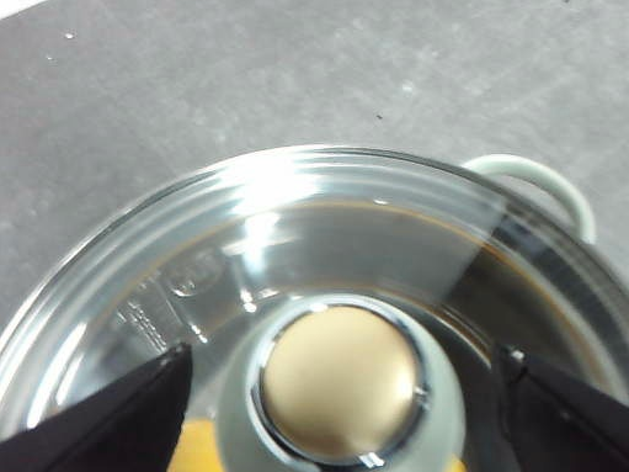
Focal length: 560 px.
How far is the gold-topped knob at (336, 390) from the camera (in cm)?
13.8
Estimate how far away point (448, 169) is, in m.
0.24
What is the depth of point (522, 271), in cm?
23.7
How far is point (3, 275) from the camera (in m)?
0.37
